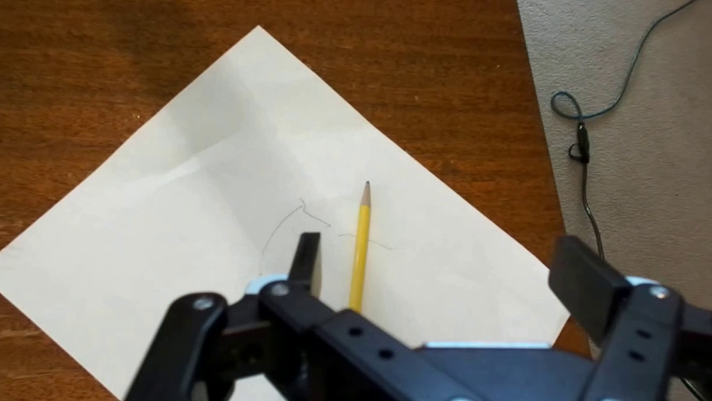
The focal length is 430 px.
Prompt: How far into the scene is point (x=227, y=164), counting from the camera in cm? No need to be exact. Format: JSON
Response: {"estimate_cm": 27}

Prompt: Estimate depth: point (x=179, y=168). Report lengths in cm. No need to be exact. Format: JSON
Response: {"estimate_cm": 27}

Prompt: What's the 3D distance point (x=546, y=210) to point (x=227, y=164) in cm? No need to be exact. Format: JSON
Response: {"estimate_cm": 22}

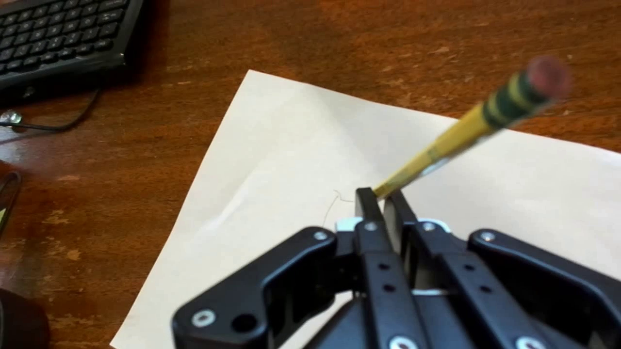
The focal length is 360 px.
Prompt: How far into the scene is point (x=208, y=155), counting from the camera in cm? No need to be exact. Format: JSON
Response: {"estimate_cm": 27}

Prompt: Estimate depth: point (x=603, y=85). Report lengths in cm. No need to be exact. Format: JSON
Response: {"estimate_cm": 22}

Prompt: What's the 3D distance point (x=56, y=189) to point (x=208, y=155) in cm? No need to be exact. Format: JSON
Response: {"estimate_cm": 14}

